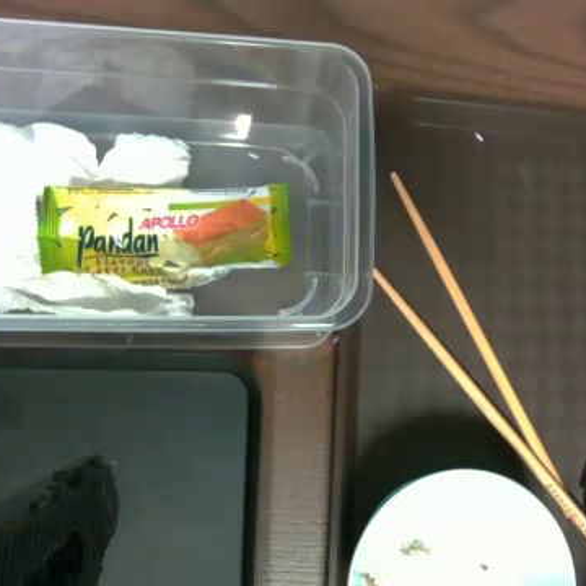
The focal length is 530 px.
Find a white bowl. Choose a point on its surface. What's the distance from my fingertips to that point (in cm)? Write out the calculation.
Where the fingertips would meet: at (339, 480), depth: about 9.5 cm
White bowl: at (463, 529), depth: about 30.3 cm
Ahead = object depth - fingertip depth = 30.3 - 9.5 = 20.8 cm
Right of the fingertips: about 6.9 cm
Down from the fingertips: about 10.2 cm
Distance = sqrt(ahead^2 + right^2 + down^2) = sqrt(20.8^2 + 6.9^2 + 10.2^2) = 24.2 cm
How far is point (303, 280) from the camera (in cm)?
32.3
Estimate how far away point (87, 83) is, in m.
0.288
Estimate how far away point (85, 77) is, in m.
0.284
